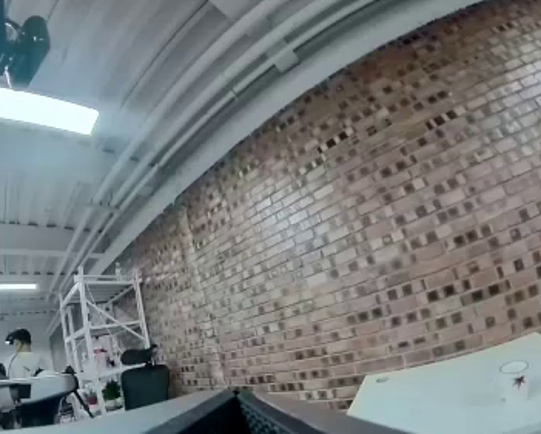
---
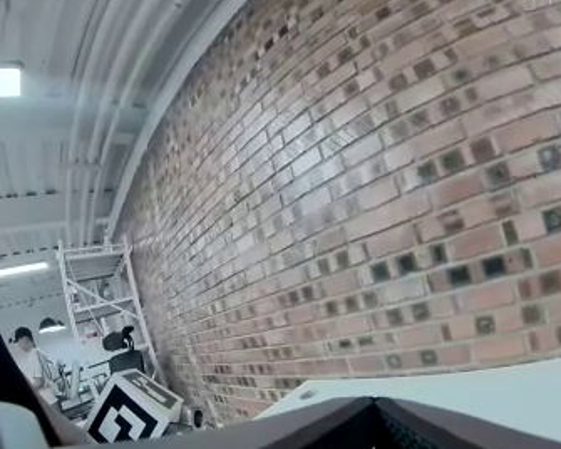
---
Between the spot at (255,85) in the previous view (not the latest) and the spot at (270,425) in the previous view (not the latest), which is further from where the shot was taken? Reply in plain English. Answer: The spot at (255,85) in the previous view (not the latest), by depth.
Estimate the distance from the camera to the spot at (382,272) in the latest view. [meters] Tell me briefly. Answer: Looks like 0.57m.
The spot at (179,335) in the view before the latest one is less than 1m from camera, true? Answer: no
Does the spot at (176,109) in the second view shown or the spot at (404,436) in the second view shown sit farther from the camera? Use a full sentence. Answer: The spot at (176,109) in the second view shown is more distant.
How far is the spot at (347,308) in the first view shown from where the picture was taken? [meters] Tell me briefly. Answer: I'd say 1.07m.
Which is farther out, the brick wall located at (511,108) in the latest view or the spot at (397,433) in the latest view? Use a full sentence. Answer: I think the brick wall located at (511,108) in the latest view.
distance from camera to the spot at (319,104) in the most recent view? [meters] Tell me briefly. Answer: I'd say 0.73m.
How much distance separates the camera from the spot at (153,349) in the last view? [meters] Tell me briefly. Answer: Its depth is about 2.20m.
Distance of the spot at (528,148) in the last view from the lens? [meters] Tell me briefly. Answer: Around 0.34m.
